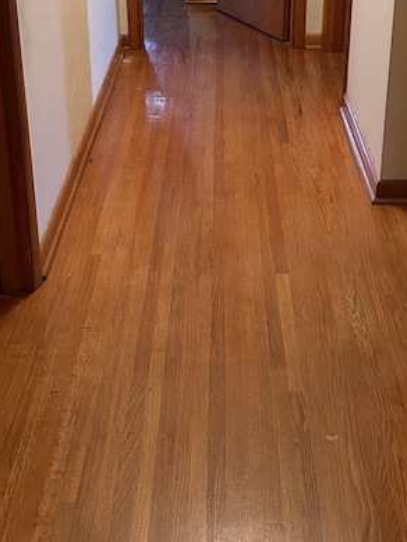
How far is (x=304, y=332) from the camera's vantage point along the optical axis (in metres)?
2.25

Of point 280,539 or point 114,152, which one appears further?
point 114,152

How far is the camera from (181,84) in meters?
3.86

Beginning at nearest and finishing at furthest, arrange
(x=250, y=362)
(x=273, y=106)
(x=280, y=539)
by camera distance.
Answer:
(x=280, y=539) → (x=250, y=362) → (x=273, y=106)

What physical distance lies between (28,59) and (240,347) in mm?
951

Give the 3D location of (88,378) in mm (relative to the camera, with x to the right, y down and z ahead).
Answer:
(-273, 251, 2112)

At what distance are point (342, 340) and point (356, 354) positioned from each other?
0.06 meters

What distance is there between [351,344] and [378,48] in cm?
112

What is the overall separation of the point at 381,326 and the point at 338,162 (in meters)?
1.02

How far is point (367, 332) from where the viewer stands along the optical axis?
2.25 metres

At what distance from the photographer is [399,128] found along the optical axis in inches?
107

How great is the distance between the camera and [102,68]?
12.0ft

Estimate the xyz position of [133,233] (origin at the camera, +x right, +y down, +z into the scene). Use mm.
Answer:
(-219, -119, 2696)

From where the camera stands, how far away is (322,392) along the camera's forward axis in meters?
2.06

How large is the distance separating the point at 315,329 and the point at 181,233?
0.62 metres

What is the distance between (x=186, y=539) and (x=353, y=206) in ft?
4.67

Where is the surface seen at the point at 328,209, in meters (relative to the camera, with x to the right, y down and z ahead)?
(0.41, -0.20, 2.82)

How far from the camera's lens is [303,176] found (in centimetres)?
303

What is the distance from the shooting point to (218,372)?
212cm

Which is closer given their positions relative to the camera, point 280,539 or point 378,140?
point 280,539

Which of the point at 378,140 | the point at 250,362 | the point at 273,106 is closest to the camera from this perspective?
the point at 250,362

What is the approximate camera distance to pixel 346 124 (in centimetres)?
338

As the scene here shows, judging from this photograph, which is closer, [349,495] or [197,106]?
[349,495]
